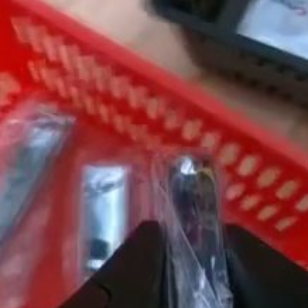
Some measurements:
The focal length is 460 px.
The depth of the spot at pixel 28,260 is 17.0 cm.
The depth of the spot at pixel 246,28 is 18.0 cm.
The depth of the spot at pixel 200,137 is 14.6 cm.
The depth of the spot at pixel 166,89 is 13.8 cm.
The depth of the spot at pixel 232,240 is 9.3 cm.
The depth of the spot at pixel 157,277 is 7.9 cm.
